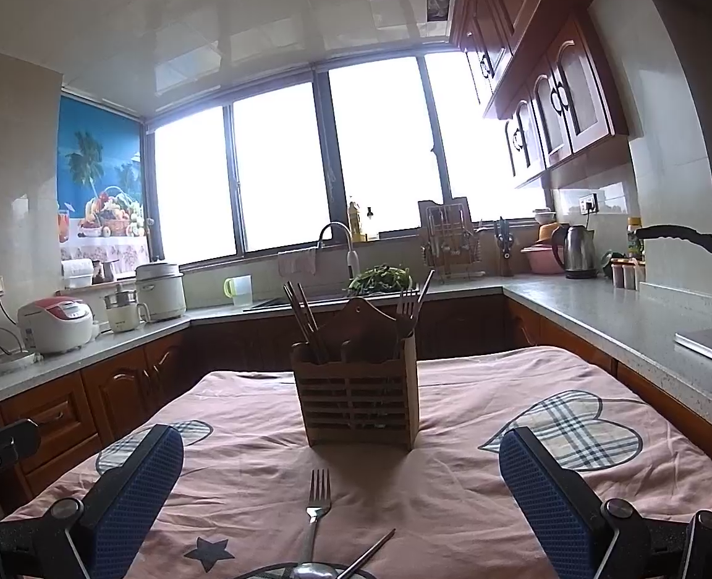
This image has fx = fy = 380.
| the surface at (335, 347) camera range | 508 mm. |
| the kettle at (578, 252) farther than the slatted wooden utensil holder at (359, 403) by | 950 mm. |
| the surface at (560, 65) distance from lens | 1019 mm. |
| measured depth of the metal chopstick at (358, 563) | 244 mm. |
